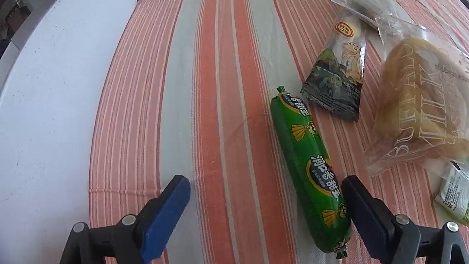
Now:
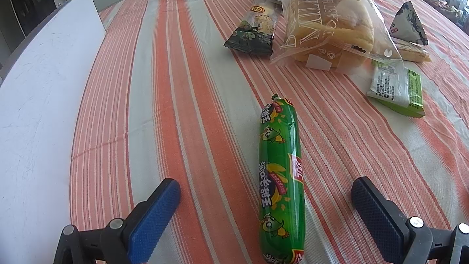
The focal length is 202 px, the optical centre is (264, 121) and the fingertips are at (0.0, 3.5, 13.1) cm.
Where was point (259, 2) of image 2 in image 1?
[344, 15]
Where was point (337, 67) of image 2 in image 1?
[423, 163]
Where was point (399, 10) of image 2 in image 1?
out of view
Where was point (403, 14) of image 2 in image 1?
out of view
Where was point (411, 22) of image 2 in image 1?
out of view
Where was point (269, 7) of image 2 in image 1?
[356, 27]
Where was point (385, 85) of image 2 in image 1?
[453, 191]
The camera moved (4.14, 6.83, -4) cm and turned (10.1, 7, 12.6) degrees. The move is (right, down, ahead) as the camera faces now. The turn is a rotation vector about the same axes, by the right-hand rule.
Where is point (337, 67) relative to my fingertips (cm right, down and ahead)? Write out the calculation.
Match in image 1: (423, 163)
Lens distortion: noticeable, but triangulation still works here
Corrected for the turn = (423, 163) rotated by (-10.1, -7, -12.6) degrees = (400, 164)
Shift in y = 164 - 67 = 97 px
Pixels from centre = 164 - 121 = 43 px
Depth = (focal length × move down - pixels from centre × move ahead) / shift = (202 × 6.83 - 43 × (-4)) / 97 = (1379.66 - (-172)) / 97 = 1551.66 / 97 = 16.0 cm
Right of the camera ≈ 6.2 cm
Down from the camera ≈ -4.6 cm
Offset = (right, down, depth) - fingertips = (6.2, -4.6, 16.0) - (0.0, 3.5, 13.1) = (6.2, -8.1, 2.9) cm
Between the fingers? no
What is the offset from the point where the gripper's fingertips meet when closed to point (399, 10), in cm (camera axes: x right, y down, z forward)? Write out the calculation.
Match in image 1: out of view, so can't triangulate
Estimated depth ≈ 17.8 cm
Right of the camera ≈ 16.6 cm
Down from the camera ≈ -13.6 cm
Offset = (right, down, depth) - fingertips = (16.6, -13.6, 17.8) - (0.0, 3.5, 13.1) = (16.6, -17.1, 4.7) cm
Between the fingers? no
